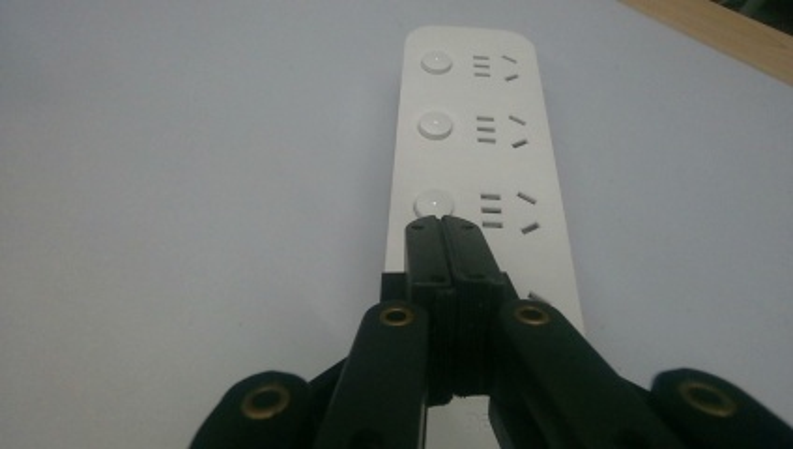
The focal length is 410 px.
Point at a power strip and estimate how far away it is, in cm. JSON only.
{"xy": [474, 163], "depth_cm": 16.5}
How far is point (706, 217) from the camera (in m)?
0.196
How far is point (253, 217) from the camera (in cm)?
18.6
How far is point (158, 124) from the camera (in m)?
0.213
